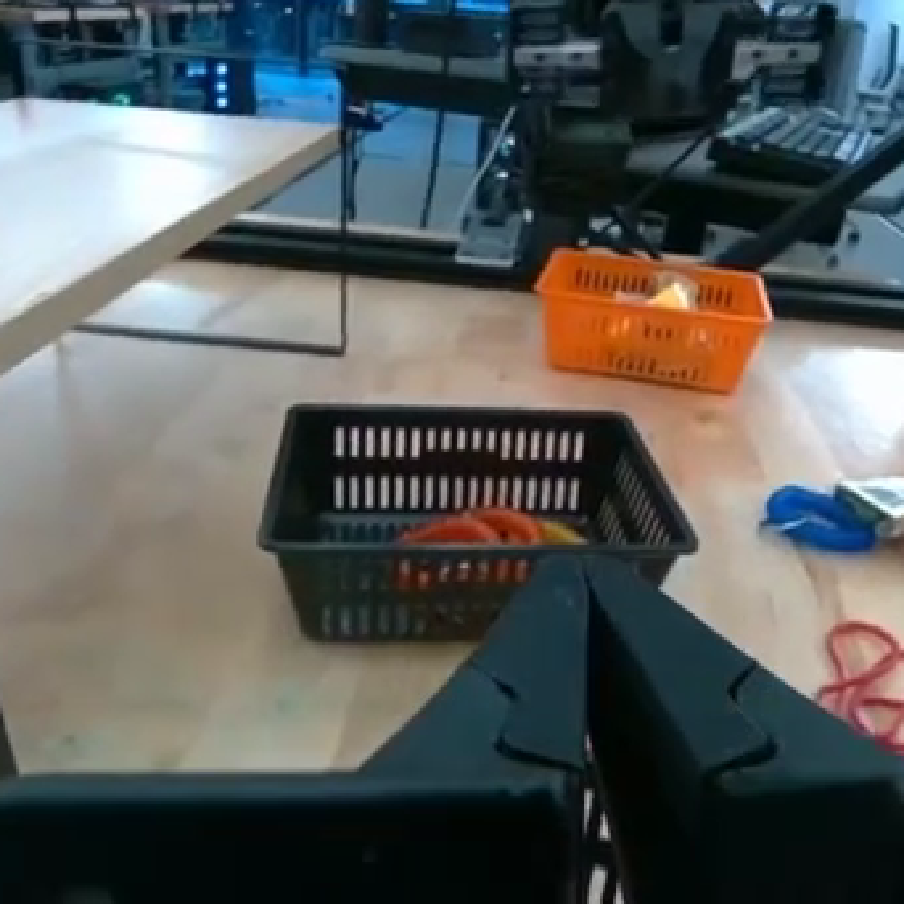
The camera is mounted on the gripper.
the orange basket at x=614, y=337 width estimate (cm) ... 14
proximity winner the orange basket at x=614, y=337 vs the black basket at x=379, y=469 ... black basket
